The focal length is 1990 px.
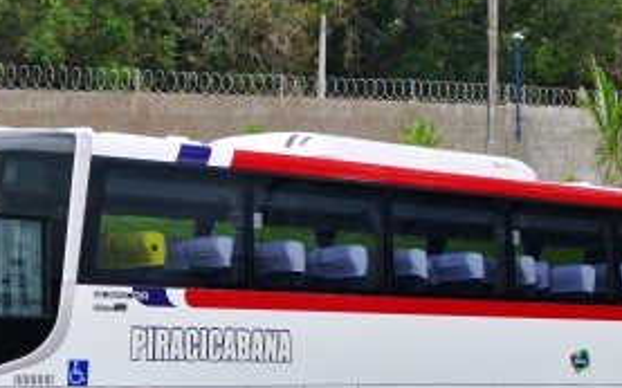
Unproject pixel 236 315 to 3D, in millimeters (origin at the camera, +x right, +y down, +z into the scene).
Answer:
(-640, 1047, 17215)

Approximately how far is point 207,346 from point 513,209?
4.60 meters

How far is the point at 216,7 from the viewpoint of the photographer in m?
59.0

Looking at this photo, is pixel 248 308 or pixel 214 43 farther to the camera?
pixel 214 43

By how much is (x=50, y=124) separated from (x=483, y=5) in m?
26.6

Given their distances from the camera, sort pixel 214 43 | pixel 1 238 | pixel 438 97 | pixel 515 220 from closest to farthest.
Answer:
pixel 1 238 < pixel 515 220 < pixel 438 97 < pixel 214 43

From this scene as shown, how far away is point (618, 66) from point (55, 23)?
27911 millimetres

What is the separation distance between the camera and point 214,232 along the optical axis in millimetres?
17156

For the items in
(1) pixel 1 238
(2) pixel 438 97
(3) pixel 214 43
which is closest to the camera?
(1) pixel 1 238

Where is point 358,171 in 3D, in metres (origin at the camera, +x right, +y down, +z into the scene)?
(0.44, -0.21, 18.69)

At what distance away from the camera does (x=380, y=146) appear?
19.0m

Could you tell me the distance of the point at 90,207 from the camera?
1610 centimetres

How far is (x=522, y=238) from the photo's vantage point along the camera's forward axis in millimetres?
20396

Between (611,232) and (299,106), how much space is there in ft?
61.4

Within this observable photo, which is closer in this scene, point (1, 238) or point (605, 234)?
point (1, 238)

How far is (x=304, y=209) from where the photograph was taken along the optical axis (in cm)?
1806

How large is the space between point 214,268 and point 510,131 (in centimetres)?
2739

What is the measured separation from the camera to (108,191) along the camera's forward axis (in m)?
16.3

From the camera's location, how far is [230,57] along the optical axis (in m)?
58.7

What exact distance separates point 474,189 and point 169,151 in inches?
163

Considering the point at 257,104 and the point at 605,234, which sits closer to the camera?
the point at 605,234

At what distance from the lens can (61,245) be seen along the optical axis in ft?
51.9

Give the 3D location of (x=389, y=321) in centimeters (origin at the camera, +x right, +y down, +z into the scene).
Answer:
(74, 120, 1877)
